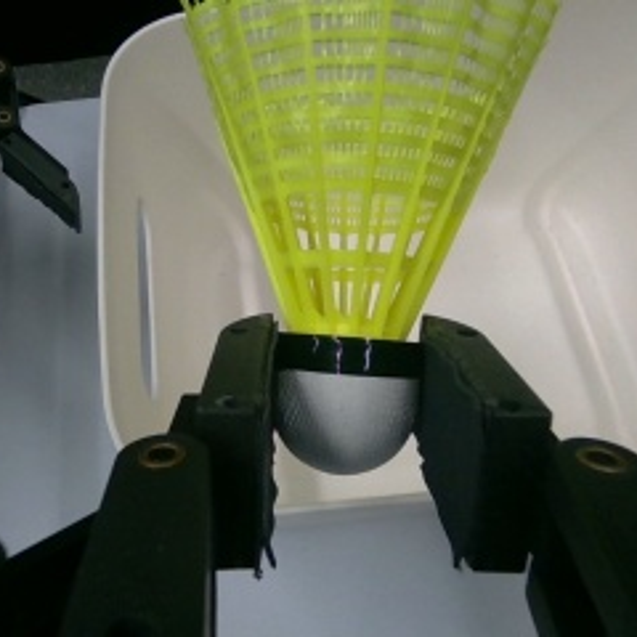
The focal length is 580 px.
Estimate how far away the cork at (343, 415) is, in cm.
9.9
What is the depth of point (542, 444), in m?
0.071
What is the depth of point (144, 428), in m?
0.177
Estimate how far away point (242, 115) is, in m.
0.090
